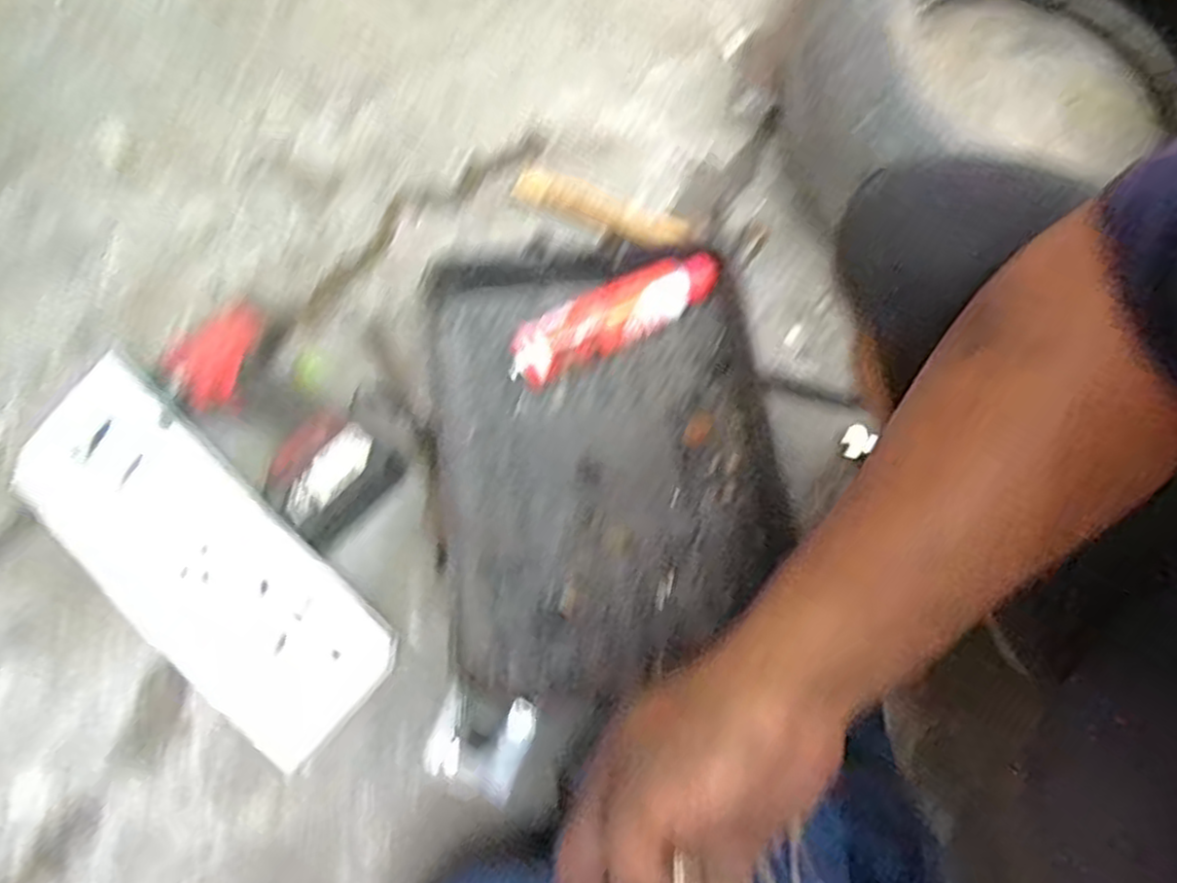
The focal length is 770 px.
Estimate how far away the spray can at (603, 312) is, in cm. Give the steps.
Edge pixels: (510, 367), (721, 264)
Actual span: about 21.6 cm
Span in pixels = sqrt((721 - 510)^2 + (367 - 264)^2) = 235 px
Distance = focal length * actual span / span in pixels = 770 * 21.6 / 235 = 70.8 cm
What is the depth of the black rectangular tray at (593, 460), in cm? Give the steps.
Edge pixels: (610, 253), (610, 699)
Actual span: about 39.4 cm
Span in pixels = 699 - 253 = 446 px
Distance = focal length * actual span / span in pixels = 770 * 39.4 / 446 = 68.0 cm
